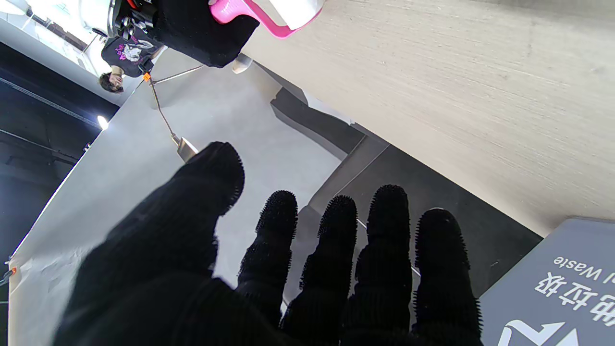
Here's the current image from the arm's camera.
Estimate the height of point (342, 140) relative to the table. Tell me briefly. Its height is 2.6 cm.
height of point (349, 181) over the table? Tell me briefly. Its height is 9.5 cm.
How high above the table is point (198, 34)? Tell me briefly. It's 10.8 cm up.
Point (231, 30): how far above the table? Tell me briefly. It's 7.7 cm up.
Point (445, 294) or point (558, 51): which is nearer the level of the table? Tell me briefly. It's point (558, 51).
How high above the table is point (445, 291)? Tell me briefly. It's 14.0 cm up.
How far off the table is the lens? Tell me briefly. It's 14.0 cm up.
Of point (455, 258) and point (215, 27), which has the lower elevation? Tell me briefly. Point (215, 27) is lower.
